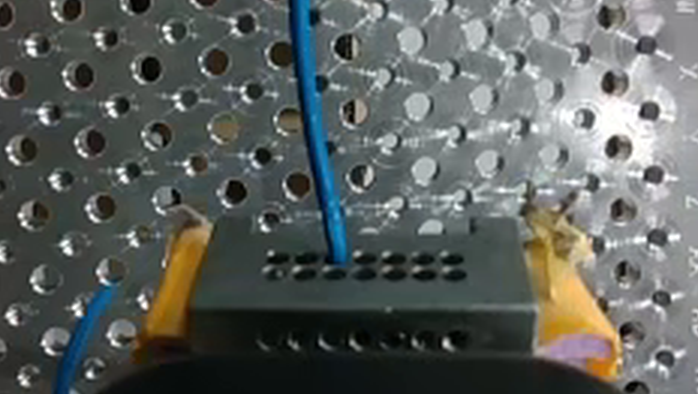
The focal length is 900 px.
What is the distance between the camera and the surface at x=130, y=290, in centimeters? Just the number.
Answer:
28.0
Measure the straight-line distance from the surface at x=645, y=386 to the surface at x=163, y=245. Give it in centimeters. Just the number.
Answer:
16.2
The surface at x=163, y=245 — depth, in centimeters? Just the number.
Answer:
27.9
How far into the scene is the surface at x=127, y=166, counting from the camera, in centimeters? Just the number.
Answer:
27.7
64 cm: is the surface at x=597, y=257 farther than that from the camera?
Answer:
no
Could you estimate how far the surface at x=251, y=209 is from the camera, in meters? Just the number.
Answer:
0.279
